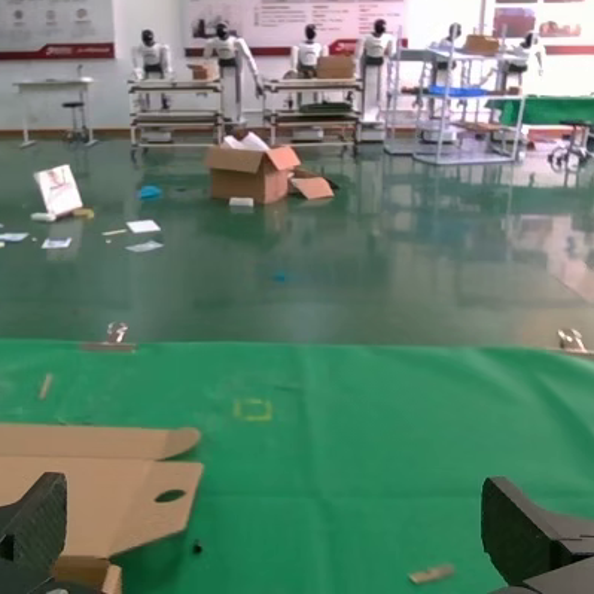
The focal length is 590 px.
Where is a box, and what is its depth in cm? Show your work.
Location: (241, 173)
Opposite edges: (210, 174), (289, 174)
Size in the image = 289 - 210 = 79 px
Actual size ~ 59.2 cm
Distance from the camera = focal length * actual size / size in the image = 590 * 59.2 / 79 = 442.1 cm
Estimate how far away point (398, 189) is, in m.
5.159
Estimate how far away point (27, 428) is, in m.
0.582
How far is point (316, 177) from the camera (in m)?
4.595
